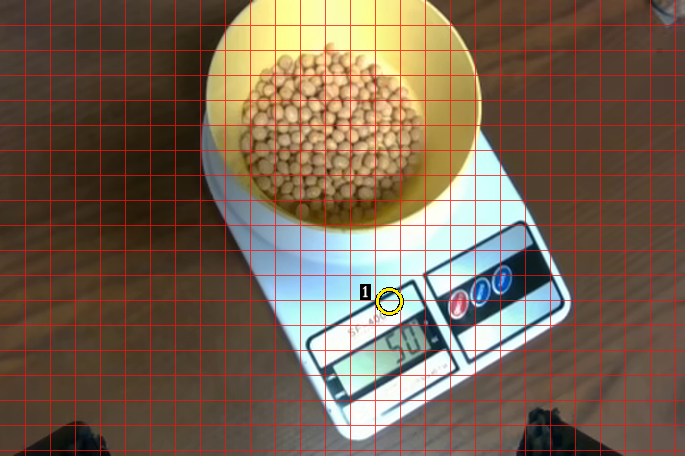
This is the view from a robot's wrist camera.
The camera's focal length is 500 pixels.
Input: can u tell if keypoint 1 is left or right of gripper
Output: right
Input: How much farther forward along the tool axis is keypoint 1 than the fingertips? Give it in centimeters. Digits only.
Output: 15.9
